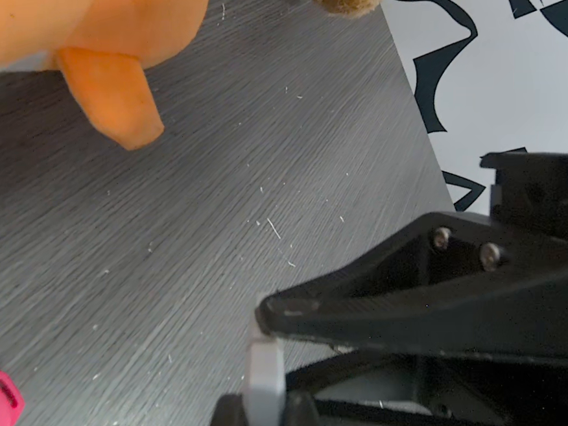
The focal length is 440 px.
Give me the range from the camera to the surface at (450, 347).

10.3 cm

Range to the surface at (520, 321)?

10.2 cm

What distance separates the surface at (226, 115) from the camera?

26.2 cm

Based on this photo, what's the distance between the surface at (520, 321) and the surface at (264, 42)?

26.1 cm

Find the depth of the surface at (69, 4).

11.3 cm

